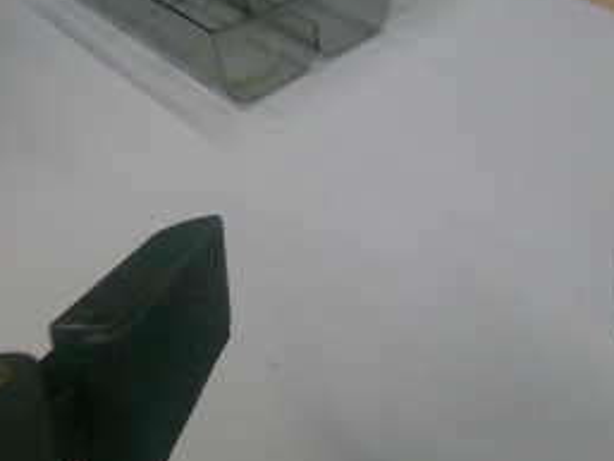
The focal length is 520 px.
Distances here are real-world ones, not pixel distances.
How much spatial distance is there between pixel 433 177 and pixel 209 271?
166 mm

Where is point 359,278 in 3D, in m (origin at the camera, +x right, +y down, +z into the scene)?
(0.021, 0.018, 0.199)

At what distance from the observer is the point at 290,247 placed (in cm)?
21.1

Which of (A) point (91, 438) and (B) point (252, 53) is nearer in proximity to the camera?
(A) point (91, 438)

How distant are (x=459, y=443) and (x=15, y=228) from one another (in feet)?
0.629

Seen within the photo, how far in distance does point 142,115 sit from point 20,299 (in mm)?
112

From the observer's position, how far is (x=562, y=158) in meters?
0.236

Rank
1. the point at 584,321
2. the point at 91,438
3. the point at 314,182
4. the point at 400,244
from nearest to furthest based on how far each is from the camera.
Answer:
the point at 91,438 < the point at 584,321 < the point at 400,244 < the point at 314,182

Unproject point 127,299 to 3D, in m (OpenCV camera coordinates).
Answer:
(-0.023, 0.009, 0.070)

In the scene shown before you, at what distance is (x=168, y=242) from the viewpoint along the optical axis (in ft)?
0.277

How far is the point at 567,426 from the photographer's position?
0.156 metres

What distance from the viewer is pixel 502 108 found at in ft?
0.863

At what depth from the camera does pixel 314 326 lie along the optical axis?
0.187 metres

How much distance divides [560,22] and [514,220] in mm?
189

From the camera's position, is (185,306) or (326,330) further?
(326,330)

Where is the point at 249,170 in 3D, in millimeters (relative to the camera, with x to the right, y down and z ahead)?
(-25, -28, 243)

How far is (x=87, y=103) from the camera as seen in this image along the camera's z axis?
284 mm

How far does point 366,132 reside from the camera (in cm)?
25.6

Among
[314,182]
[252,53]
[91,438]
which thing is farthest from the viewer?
[252,53]

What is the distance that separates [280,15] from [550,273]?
0.573 ft

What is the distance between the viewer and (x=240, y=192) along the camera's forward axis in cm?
23.4

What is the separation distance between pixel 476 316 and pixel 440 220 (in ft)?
0.154
